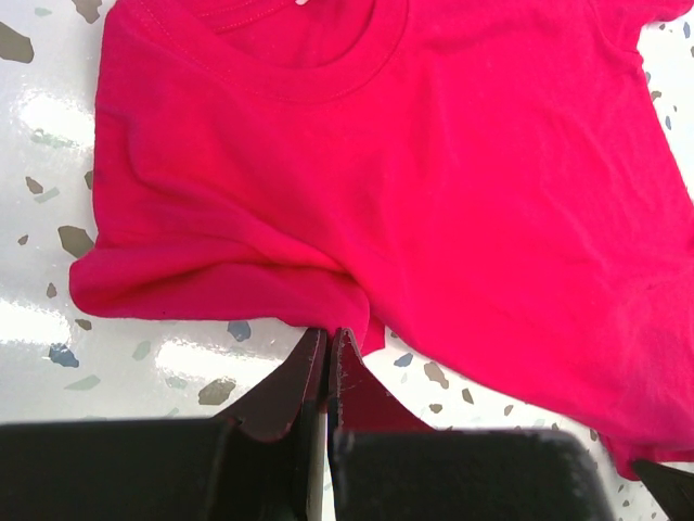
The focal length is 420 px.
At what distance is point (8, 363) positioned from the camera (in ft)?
0.646

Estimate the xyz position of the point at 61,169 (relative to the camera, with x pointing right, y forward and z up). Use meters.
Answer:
(-0.139, 0.198, 0.045)

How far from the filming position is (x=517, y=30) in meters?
0.312

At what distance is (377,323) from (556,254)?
0.184 m

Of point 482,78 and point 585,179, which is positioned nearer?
point 482,78

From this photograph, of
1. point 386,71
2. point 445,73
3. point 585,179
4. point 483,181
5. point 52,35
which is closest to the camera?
point 52,35

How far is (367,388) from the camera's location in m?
0.090

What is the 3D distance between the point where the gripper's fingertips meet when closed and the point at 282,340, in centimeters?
11.7

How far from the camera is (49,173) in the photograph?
7.72 inches

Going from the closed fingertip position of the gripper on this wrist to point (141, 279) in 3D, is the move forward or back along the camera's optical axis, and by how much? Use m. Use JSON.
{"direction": "forward", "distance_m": 0.055}

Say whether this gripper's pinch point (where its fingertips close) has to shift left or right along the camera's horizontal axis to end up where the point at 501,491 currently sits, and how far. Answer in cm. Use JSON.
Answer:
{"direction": "right", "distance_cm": 1.9}

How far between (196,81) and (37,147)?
0.080 m

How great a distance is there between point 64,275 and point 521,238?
0.312m

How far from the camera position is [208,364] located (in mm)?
239

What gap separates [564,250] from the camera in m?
0.365

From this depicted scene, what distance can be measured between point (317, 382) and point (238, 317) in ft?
0.480

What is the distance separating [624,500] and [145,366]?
19.99 inches

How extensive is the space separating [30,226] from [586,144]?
1.313 feet

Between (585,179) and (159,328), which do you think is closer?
(159,328)

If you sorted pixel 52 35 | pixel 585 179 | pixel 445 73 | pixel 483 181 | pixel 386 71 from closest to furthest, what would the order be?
pixel 52 35 → pixel 386 71 → pixel 445 73 → pixel 483 181 → pixel 585 179

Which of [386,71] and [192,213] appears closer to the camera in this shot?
[192,213]

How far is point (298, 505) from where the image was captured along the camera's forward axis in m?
0.061

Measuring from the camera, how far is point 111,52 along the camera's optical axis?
0.648 feet

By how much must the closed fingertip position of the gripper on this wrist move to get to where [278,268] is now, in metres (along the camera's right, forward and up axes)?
(-0.036, 0.099, 0.022)

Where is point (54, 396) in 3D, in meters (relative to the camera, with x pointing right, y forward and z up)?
(-0.148, 0.206, -0.065)

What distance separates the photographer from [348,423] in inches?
1.33

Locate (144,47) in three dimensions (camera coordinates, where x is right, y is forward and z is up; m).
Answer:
(-0.101, 0.201, 0.104)
